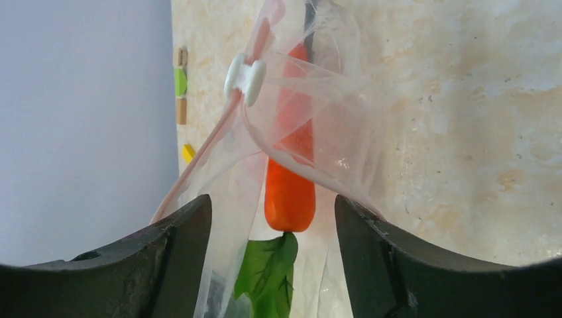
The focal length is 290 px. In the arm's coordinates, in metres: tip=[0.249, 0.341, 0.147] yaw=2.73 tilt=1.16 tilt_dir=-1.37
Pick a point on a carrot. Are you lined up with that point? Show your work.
Carrot: at (289, 207)
Where the gripper would land if it went straight down: (405, 185)
Offset right in the picture: about -0.052 m
Offset up in the picture: about -0.017 m
Picture right, in the arm's axes = (cos(yaw), sin(yaw)) = (cos(2.73), sin(2.73)) = (-0.916, 0.400)
Picture up, in the arm's axes = (-sin(yaw), cos(yaw)) = (-0.400, -0.916)
Move = offset right * picture right + offset up * picture up = -0.052 * (-0.916, 0.400) + (-0.017) * (-0.400, -0.916) = (0.054, -0.005) m
Target = tip + move = (0.249, 0.341) + (0.054, -0.005) = (0.303, 0.336) m
Distance to move = sqrt(0.054^2 + (-0.005)^2) = 0.054 m
Lined up (within 0.02 m)? 0.054 >= 0.02, so no
